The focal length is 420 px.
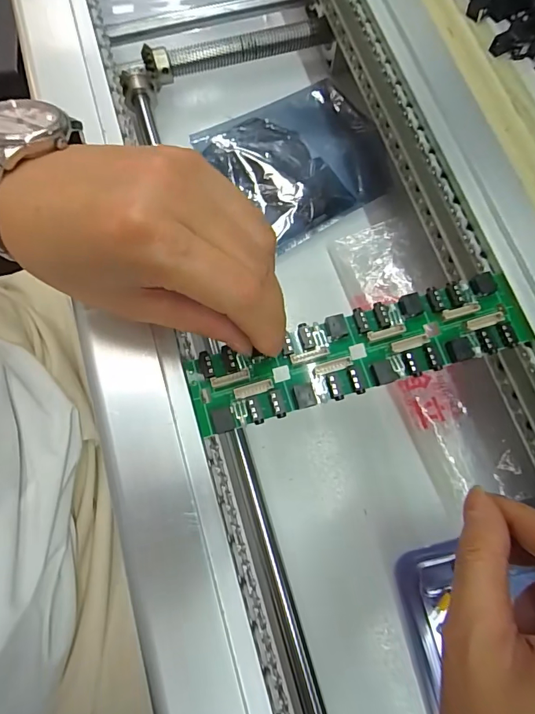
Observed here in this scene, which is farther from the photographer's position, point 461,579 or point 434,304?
point 434,304

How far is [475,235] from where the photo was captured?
0.824ft

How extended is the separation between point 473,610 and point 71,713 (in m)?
0.34

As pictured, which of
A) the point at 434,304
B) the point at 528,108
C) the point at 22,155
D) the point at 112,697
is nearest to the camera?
the point at 22,155

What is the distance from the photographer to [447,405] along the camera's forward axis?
1.003 feet

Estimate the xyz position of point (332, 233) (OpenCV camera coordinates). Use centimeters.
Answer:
(5.5, -10.5, 35.6)

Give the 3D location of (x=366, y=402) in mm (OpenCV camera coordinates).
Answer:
(78, 36, 331)

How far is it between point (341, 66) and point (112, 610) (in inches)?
20.60

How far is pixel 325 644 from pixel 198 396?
0.784 feet

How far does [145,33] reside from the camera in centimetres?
38.9

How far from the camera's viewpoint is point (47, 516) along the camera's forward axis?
0.30 meters

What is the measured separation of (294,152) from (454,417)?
0.875ft

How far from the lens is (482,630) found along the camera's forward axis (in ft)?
0.49

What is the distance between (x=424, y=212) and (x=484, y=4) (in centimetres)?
13.7

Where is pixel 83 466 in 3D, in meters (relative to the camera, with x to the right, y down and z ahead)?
(-0.151, 0.090, 0.348)

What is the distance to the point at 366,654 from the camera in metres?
0.32

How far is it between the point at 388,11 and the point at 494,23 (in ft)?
0.23

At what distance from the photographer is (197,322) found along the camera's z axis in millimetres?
198

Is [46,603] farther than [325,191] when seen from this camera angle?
No

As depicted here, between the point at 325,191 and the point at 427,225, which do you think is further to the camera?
the point at 325,191

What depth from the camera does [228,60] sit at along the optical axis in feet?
1.25

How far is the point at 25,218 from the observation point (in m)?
0.17

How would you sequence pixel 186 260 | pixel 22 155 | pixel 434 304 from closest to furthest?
1. pixel 186 260
2. pixel 22 155
3. pixel 434 304
